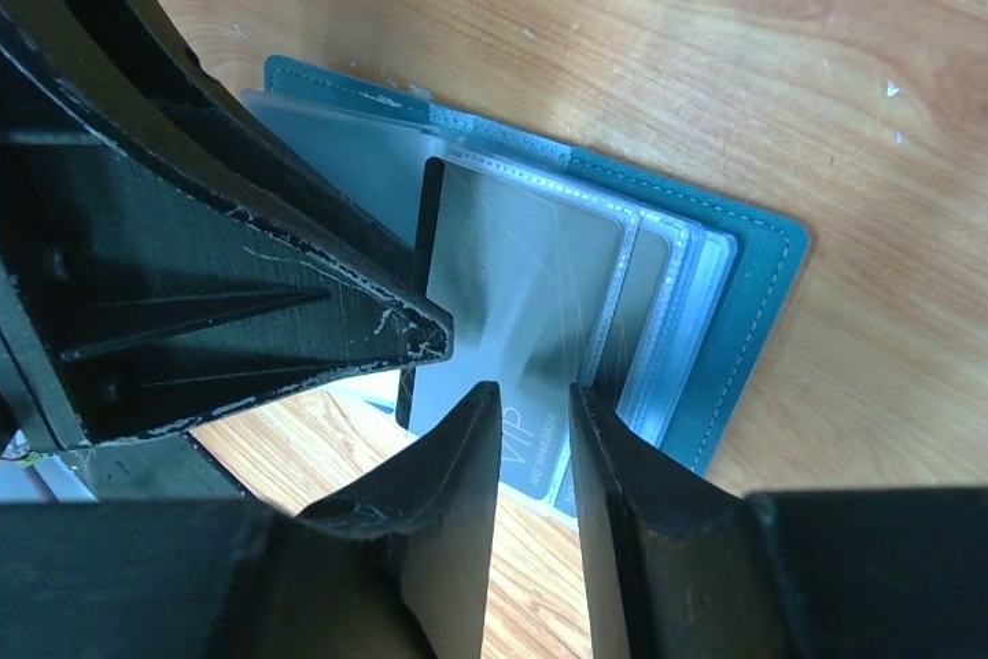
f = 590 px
To bring the card holder at column 759, row 268 to the dark card at column 522, row 268, is the motion to the right or to the left in the image?
Answer: left
Is the gripper's fingertip position past the dark card at column 522, row 268 after moving 0.54 inches forward? Yes or no?
Answer: no
Would advancing the gripper 1 inch along its pointing direction leave the fingertips short of the point level with the card holder at column 759, row 268? Yes or no?
Answer: no
